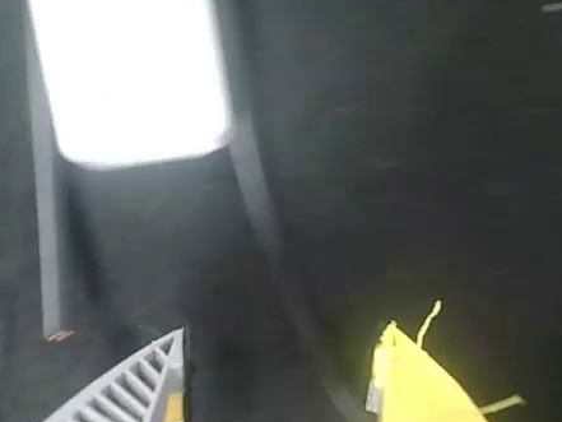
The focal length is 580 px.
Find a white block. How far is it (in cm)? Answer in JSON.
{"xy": [130, 64], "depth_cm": 11.8}
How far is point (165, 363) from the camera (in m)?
0.111
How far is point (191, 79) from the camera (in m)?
0.119
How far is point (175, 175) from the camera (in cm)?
13.3
